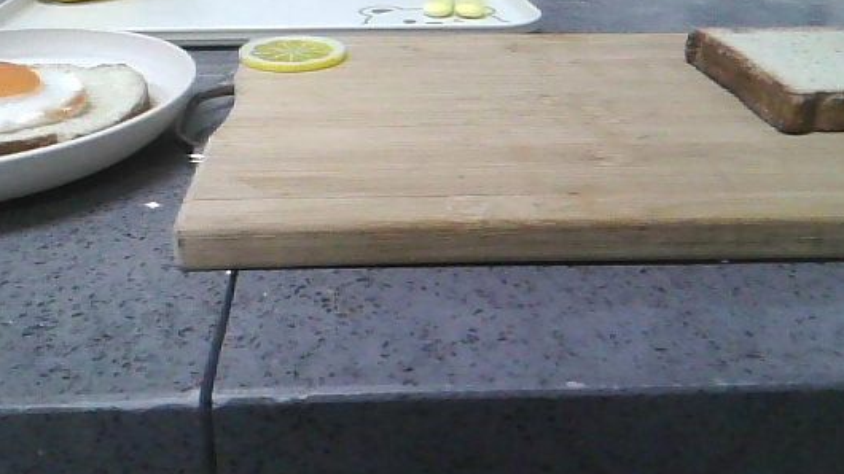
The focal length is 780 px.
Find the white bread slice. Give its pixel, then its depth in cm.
(797, 94), 32.1 cm
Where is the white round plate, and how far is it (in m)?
(8, 175), 0.276 m
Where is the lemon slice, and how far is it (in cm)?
(324, 54), 41.2 cm
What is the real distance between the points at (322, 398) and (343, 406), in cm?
0.6
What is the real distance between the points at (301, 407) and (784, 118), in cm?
23.5
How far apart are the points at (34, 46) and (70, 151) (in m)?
0.18
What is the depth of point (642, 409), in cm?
21.1
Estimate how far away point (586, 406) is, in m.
0.21
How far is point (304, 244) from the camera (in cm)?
25.7
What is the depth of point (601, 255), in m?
0.26
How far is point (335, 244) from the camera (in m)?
0.26
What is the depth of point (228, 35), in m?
0.50
